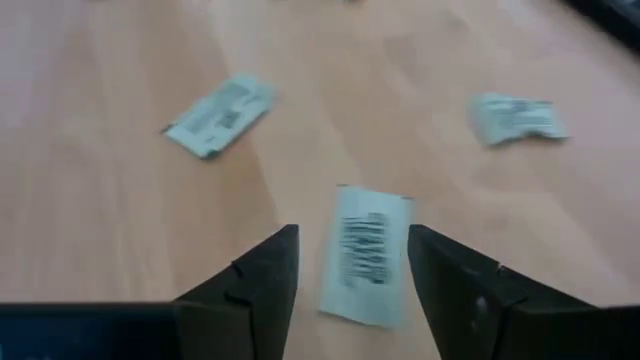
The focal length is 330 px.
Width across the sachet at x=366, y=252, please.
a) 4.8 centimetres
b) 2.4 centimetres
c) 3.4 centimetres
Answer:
c
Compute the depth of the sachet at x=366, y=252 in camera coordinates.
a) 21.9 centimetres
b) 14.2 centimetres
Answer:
b
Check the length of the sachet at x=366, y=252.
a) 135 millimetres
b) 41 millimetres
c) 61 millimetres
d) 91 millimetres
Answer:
c
